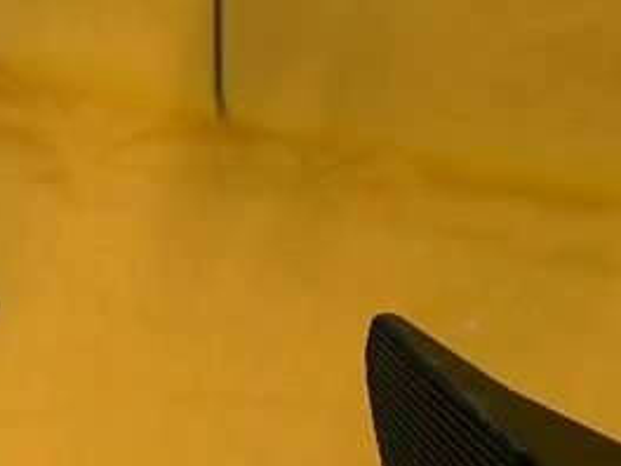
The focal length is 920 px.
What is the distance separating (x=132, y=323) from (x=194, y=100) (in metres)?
0.075

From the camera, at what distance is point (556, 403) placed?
268 millimetres

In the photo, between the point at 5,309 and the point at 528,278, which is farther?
the point at 5,309

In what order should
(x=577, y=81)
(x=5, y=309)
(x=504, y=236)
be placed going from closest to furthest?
(x=577, y=81) → (x=504, y=236) → (x=5, y=309)

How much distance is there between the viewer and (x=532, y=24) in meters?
0.239

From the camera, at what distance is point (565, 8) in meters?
0.238

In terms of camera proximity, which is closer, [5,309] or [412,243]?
[412,243]

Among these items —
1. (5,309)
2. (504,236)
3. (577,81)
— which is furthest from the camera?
(5,309)

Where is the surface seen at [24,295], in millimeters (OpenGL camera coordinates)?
(-91, -20, -285)

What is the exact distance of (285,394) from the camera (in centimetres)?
28.0

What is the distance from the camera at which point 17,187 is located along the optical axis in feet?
0.908

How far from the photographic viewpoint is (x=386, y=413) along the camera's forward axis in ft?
0.459

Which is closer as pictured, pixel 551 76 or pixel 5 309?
pixel 551 76

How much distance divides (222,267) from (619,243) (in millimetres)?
109

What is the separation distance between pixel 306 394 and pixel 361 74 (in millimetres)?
97

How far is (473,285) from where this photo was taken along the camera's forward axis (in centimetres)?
26.5

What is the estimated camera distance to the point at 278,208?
0.267 meters

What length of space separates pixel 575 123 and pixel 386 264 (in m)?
0.063

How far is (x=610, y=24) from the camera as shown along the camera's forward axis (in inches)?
9.32

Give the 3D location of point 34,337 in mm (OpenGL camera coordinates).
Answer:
(-89, -34, -287)

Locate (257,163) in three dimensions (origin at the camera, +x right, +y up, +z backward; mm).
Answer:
(-16, 20, -265)

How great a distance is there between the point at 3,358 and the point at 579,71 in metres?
0.192
